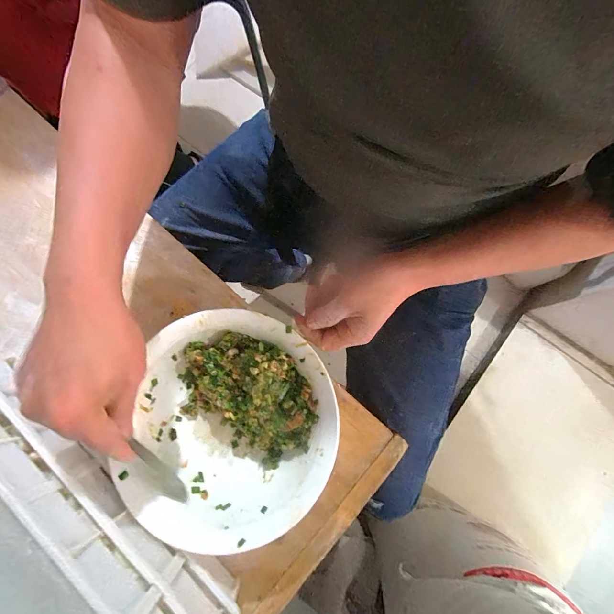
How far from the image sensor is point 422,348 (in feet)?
1.386

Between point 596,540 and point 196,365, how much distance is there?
4.402 feet

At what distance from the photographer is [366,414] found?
376mm

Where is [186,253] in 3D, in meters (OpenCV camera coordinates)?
(-0.157, -0.069, 0.406)

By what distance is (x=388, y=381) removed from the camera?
0.427 metres

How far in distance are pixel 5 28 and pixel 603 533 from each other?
188.1 centimetres

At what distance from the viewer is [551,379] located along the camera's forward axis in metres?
0.928

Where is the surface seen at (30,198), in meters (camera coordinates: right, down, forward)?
(-0.390, -0.153, 0.440)

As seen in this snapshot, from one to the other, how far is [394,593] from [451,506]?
0.291 meters

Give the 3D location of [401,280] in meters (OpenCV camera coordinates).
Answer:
(0.092, -0.026, 0.304)

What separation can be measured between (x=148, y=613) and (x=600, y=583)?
1.319 m

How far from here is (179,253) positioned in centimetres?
40.4

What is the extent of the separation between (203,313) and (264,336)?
66 mm

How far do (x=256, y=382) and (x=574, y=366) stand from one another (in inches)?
41.02

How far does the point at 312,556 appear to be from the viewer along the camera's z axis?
0.343 m

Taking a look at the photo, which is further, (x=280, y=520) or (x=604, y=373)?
(x=604, y=373)

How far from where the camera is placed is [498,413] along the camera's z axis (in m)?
0.919

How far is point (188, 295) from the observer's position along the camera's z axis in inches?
15.80

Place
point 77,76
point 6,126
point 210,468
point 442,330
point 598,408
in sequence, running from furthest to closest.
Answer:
point 598,408 → point 6,126 → point 442,330 → point 210,468 → point 77,76

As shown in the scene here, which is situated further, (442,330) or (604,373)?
(604,373)

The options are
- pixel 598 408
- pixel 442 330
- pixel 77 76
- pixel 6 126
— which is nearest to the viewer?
pixel 77 76

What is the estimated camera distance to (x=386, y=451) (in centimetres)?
36.2
